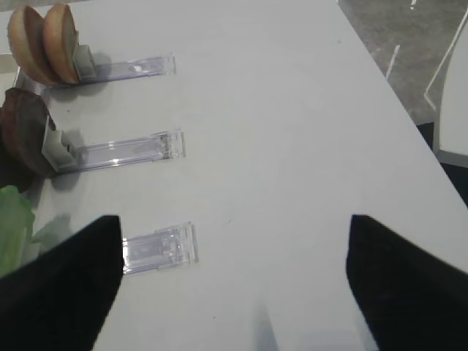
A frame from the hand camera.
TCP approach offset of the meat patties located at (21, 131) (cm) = 21.4
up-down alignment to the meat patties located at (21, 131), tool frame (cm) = 2.6 down
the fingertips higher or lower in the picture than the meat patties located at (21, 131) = lower
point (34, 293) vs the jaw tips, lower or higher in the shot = lower
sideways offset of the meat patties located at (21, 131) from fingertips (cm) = 19.5 to the left
